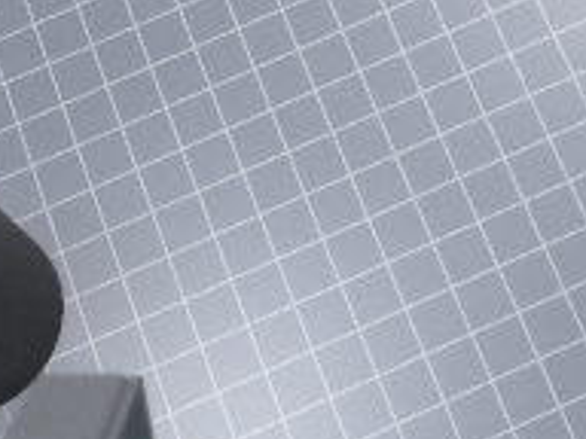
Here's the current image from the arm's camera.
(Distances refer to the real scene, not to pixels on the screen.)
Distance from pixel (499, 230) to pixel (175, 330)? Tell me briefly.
Somewhere around 0.088 m.
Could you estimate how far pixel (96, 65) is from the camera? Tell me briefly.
0.401 m from the camera.
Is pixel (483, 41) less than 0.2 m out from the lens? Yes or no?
no
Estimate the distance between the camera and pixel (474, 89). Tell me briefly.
About 0.373 m.
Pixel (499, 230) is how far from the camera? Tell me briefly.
Maybe 0.363 m.
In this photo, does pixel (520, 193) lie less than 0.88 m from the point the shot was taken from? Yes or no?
yes
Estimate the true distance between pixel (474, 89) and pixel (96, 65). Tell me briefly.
~0.106 m
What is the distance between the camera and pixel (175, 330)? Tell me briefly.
0.379 m or so.
